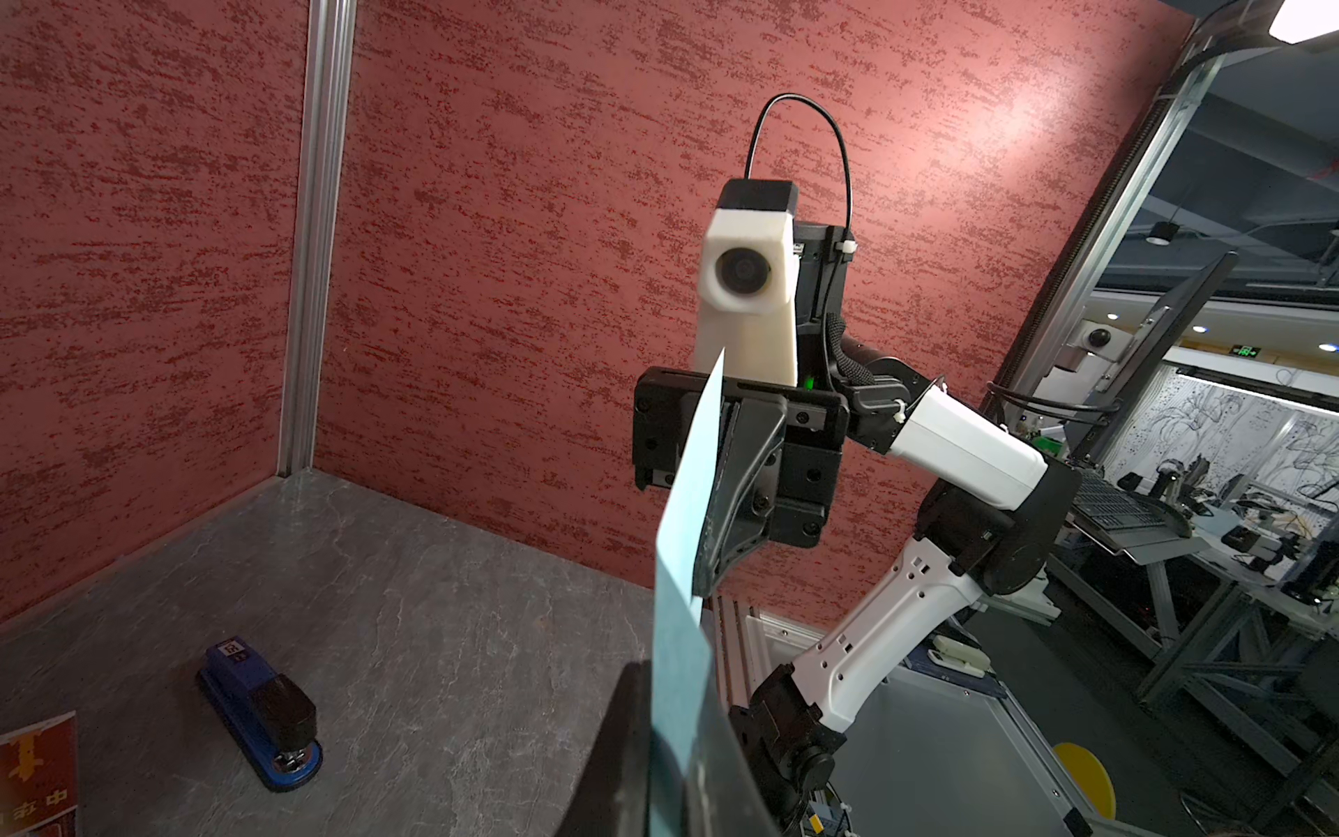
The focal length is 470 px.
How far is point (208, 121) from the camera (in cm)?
50.0
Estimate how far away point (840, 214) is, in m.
0.653
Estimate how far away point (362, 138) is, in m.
0.650
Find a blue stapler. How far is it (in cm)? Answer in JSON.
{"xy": [267, 713], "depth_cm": 40.1}
